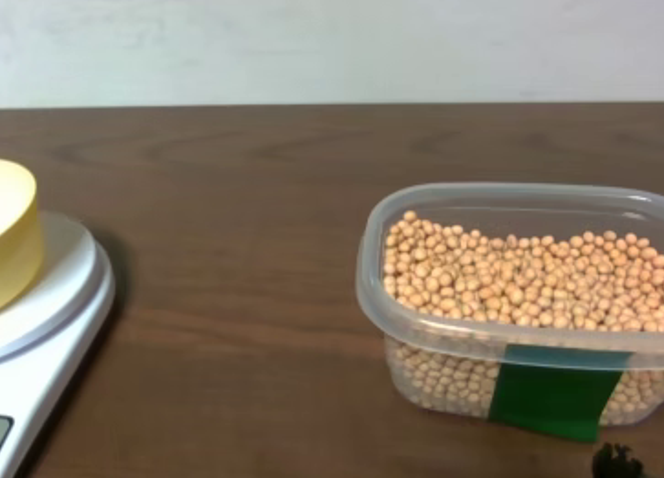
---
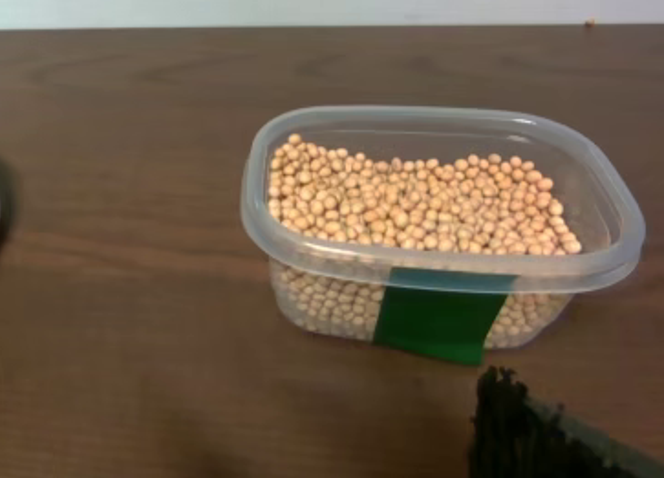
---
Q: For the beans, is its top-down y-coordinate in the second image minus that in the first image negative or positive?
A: negative
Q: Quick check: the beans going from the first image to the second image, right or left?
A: left
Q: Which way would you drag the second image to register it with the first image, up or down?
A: down
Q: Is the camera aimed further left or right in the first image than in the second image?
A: left
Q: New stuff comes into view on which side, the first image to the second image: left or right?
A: right
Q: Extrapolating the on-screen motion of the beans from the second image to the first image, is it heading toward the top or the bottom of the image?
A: the bottom
